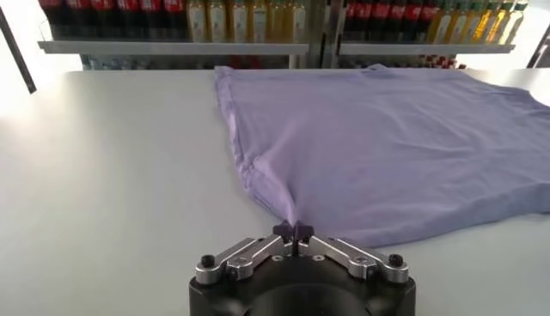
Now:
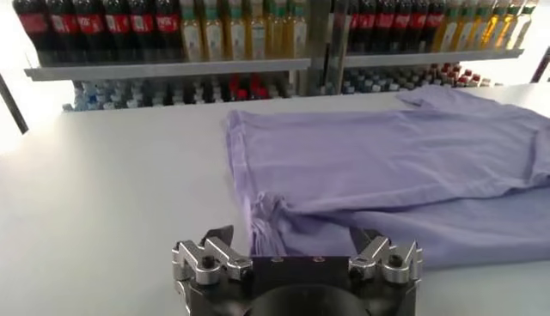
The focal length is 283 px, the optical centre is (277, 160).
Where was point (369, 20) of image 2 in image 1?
[365, 9]
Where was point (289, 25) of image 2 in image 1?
[289, 11]
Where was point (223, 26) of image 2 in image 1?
[227, 9]
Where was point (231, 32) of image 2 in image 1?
[234, 15]
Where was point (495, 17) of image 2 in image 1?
[488, 12]
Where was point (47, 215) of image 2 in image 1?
[70, 141]
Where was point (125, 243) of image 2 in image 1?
[135, 161]
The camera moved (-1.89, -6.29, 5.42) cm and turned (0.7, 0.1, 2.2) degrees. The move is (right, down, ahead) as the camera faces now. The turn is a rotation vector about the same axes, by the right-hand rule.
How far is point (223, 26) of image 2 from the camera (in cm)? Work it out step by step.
In image 1: (227, 9)
Lens distortion: small
Corrected for the turn = (227, 9) rotated by (-0.7, -0.1, -2.2) degrees = (221, 15)
Disparity in y = 15 − 26 = -11 px
Pixels from centre = 15 − 160 = -145 px
Depth = (focal length × move down − pixels from centre × move ahead) / disparity = (283 × (-6.29) − (-145) × 5.42) / (-11) = (-1780.07 − (-785.9)) / (-11) = -994.17 / (-11) = 90.4 cm
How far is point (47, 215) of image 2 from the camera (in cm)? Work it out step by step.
In image 1: (70, 141)
Lens distortion: small
Corrected for the turn = (70, 141) rotated by (-0.7, -0.1, -2.2) degrees = (69, 152)
Disparity in y = 152 − 215 = -63 px
Pixels from centre = 152 − 160 = -8 px
Depth = (focal length × move down − pixels from centre × move ahead) / disparity = (283 × (-6.29) − (-8) × 5.42) / (-63) = (-1780.07 − (-43.36)) / (-63) = -1736.71 / (-63) = 27.6 cm
